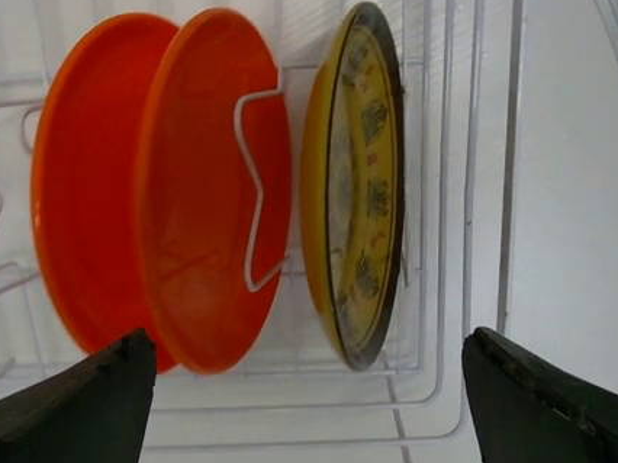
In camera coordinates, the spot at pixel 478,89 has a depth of 307 millimeters.
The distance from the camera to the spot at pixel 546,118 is 311 millimeters.
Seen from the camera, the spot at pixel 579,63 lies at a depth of 304 millimeters.
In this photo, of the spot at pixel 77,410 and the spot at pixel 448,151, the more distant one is the spot at pixel 448,151.
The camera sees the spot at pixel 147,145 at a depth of 177 millimeters.
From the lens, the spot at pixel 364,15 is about 227 millimeters away.
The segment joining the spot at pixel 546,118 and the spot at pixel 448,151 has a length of 55 millimeters.
